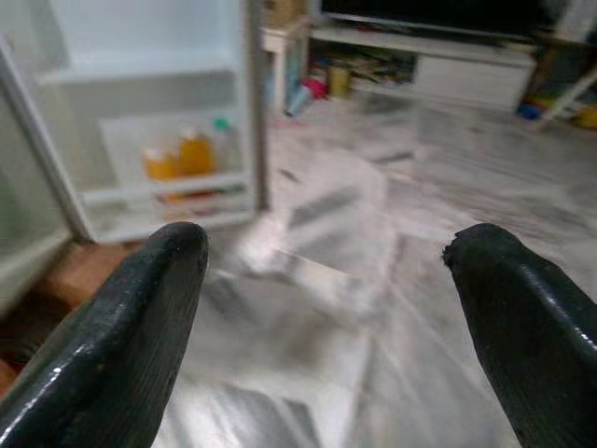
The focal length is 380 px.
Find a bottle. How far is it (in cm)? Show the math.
Position in the image: (196, 151)
Edges: (195, 130), (198, 175)
Span in the image = sqrt((198 - 195)^2 + (175 - 130)^2) = 45 px
Real span ≈ 9.4 cm
Depth = focal length * real span / span in the image = 380 * 9.4 / 45 = 79.4 cm
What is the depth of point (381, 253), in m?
1.205
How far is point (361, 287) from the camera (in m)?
1.095
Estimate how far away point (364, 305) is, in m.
1.049
